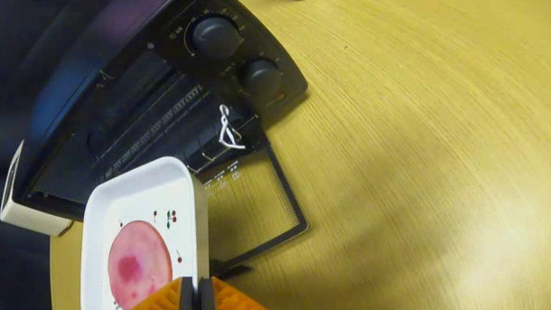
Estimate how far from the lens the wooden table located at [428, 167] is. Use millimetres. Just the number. 231
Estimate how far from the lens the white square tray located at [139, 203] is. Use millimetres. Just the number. 202
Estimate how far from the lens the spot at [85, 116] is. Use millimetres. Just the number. 207
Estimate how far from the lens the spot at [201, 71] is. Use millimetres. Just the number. 227
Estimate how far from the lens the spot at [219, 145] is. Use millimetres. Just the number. 287
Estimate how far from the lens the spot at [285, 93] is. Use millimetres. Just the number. 285
